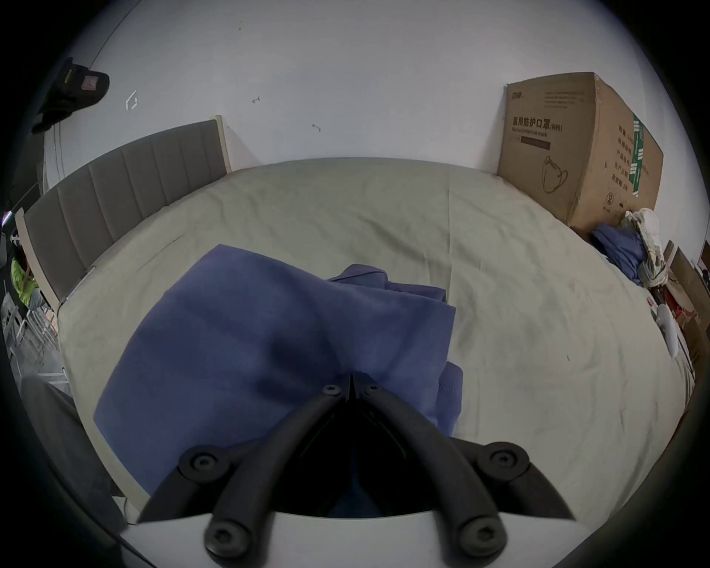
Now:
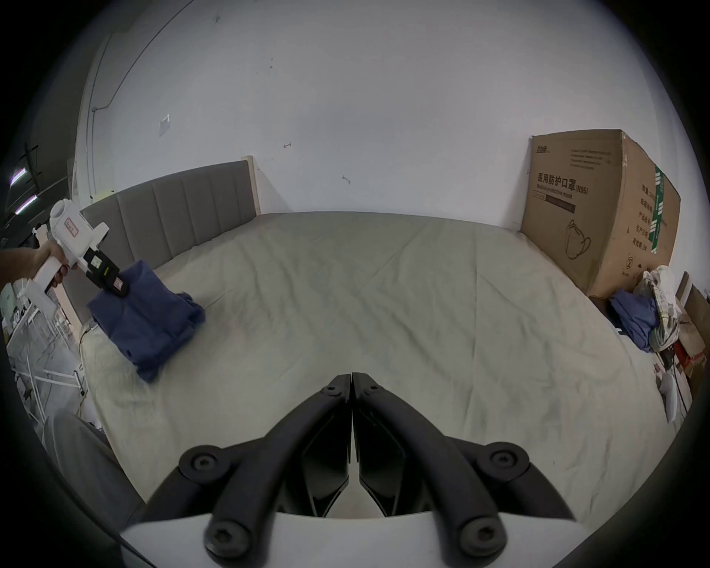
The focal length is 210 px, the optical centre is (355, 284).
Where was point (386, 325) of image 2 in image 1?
[353, 223]
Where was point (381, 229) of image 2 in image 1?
[352, 166]
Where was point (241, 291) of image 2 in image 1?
[207, 221]
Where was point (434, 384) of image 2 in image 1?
[408, 265]
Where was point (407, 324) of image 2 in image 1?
[375, 221]
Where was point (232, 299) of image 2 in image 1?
[197, 228]
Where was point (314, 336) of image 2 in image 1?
[275, 237]
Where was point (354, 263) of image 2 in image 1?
[322, 187]
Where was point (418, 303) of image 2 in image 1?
[387, 208]
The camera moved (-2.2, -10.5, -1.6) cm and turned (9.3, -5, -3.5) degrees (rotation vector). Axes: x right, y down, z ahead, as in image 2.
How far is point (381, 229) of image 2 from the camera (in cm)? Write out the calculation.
Same point in image 1: (352, 166)
Lens distortion: too large to triangulate
Depth: about 74.5 cm
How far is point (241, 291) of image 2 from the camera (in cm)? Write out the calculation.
Same point in image 1: (207, 221)
Lens distortion: too large to triangulate
Depth: about 42.3 cm
